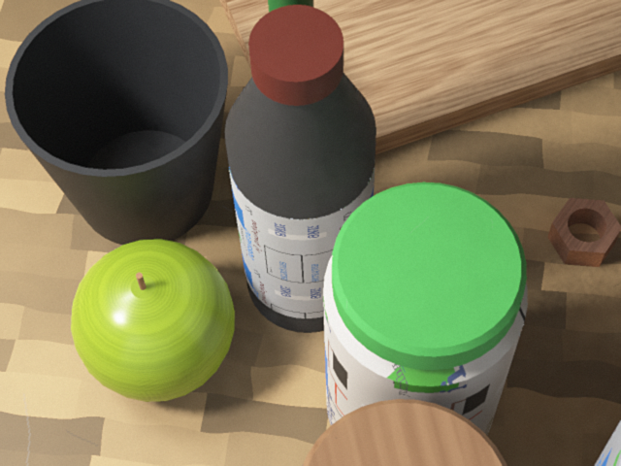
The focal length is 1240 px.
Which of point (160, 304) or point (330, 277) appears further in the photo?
point (160, 304)

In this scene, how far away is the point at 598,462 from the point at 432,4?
0.259 meters

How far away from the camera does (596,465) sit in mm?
411

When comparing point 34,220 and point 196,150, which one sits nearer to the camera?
point 196,150

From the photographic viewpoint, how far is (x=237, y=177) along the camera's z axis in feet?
1.422

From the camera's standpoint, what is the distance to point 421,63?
22.43 inches

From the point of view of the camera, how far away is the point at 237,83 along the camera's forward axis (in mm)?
583

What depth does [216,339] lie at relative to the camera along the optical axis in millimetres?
477

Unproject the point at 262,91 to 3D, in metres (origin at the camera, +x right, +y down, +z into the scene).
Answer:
(-0.015, -0.045, 0.395)

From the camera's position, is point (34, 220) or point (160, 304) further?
point (34, 220)

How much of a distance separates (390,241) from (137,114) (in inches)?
7.91

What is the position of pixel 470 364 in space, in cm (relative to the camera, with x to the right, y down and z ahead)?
(5.1, 4.2, 39.3)

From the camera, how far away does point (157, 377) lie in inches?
18.45

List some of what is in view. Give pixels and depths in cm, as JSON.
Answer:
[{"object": "cup", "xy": [123, 113], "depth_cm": 55.6}, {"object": "bottle", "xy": [297, 161], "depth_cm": 41.1}]

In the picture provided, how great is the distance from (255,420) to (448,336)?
0.147 meters

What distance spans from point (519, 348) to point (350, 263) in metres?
0.150

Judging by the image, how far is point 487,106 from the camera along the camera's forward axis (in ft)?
1.852

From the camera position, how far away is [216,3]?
0.606 metres
